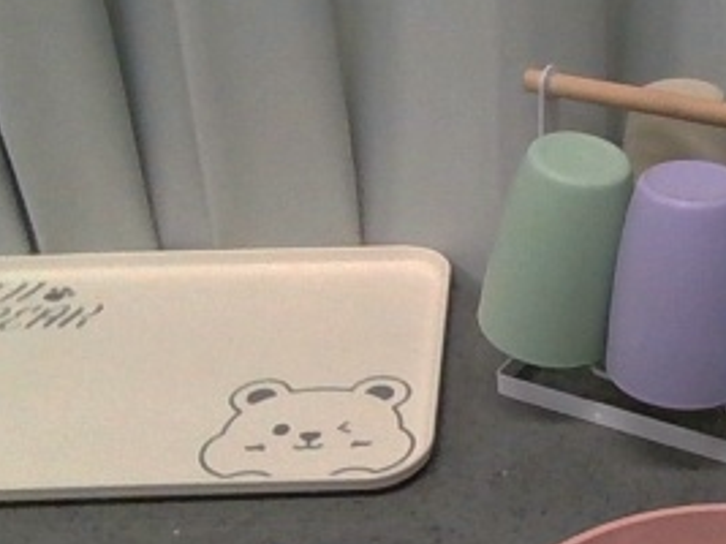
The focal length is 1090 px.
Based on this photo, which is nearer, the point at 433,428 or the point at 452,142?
the point at 433,428

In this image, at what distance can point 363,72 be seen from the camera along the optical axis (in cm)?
74.5

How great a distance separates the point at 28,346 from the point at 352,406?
22.8cm

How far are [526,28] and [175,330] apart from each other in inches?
11.72

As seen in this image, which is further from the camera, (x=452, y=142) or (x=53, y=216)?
(x=53, y=216)

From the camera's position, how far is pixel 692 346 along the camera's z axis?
505 mm

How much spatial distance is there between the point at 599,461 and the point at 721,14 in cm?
29.1

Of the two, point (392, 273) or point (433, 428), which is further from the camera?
point (392, 273)

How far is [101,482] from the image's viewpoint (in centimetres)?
59.6

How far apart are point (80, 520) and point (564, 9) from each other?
40.8 cm

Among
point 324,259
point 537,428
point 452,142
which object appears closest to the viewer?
point 537,428

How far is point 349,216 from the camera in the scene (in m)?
0.795

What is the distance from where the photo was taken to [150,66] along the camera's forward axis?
0.765m

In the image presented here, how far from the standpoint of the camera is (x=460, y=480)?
57.4cm

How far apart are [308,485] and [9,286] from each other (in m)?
0.336

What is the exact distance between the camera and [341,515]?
56.0cm

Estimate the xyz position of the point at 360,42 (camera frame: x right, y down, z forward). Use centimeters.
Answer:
(0.1, -15.0, 73.6)

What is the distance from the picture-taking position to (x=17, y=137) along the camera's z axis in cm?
77.0

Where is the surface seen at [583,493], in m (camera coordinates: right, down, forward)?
(0.115, 0.116, 0.553)

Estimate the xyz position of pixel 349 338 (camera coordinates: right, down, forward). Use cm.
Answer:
(-0.7, 4.3, 70.8)

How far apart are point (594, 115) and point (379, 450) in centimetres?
22.9

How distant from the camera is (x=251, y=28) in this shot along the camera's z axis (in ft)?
2.357

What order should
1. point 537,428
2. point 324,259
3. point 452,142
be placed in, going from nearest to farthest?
1. point 537,428
2. point 452,142
3. point 324,259
